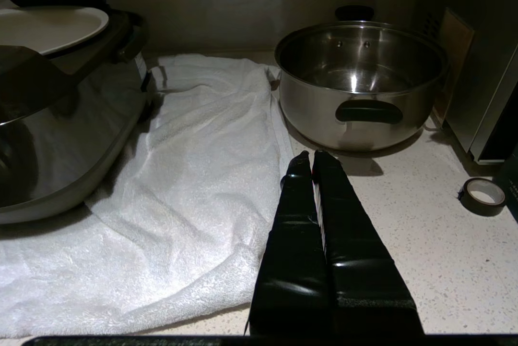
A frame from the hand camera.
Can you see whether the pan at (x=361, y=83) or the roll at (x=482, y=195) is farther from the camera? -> the pan
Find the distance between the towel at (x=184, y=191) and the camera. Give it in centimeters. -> 41.0 centimeters
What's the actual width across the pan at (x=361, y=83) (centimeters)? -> 21.2 centimeters
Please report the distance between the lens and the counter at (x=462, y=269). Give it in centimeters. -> 33.2 centimeters
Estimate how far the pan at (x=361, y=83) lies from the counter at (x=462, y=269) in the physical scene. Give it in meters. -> 0.348 meters
